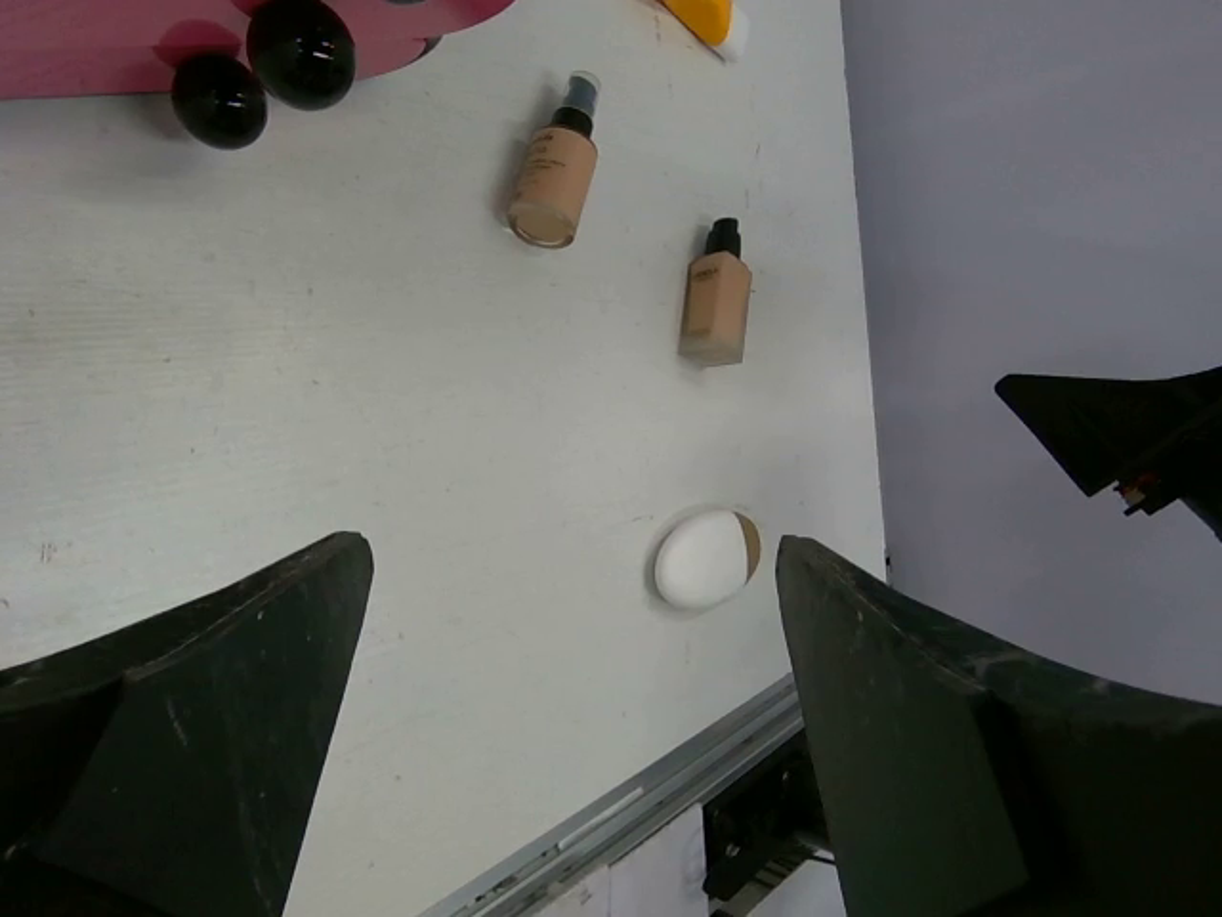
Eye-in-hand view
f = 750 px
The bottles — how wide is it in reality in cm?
about 3.8 cm
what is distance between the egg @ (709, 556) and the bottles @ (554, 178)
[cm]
about 25.5 cm
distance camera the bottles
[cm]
about 37.6 cm
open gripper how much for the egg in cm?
about 6.1 cm
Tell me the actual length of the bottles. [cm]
about 9.8 cm
